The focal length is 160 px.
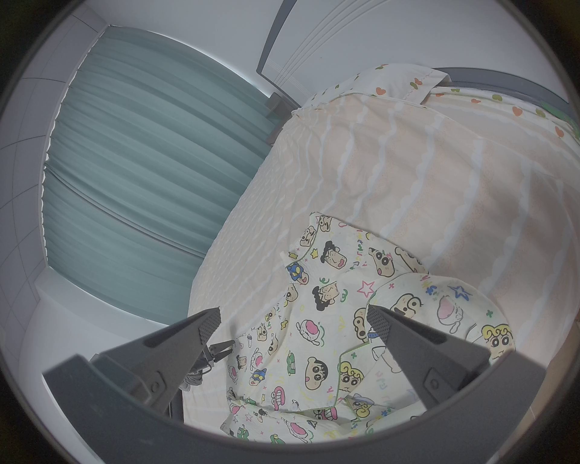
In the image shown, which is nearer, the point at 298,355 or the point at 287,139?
the point at 298,355

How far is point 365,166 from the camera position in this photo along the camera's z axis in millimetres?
263

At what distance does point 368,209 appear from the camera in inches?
9.93

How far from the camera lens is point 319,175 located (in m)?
0.399

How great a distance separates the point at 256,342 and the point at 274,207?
45.4cm

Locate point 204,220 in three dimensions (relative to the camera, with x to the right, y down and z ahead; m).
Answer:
(-0.876, -0.122, 1.492)

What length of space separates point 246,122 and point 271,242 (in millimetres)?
1351

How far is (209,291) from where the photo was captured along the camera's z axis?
857 millimetres

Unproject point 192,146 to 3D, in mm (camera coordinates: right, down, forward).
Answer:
(-866, -761, 1147)

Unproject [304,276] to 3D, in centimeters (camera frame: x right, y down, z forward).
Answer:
(3.0, 9.3, 32.0)

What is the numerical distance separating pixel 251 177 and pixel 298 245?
1.298 m

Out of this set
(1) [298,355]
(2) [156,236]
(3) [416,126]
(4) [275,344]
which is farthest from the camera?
(2) [156,236]

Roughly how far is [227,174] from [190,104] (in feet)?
2.460

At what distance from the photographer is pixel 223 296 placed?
2.129ft

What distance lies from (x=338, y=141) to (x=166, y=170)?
153.2cm

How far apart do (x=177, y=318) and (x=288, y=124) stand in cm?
274.1

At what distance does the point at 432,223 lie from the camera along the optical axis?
16.5 cm

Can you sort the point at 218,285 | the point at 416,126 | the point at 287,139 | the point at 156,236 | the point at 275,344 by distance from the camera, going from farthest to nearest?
the point at 156,236, the point at 218,285, the point at 287,139, the point at 275,344, the point at 416,126

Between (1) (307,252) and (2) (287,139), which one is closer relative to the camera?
(1) (307,252)

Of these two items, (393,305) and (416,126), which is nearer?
(393,305)

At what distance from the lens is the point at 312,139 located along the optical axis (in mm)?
382

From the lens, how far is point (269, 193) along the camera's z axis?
705mm

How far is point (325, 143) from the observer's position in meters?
0.331
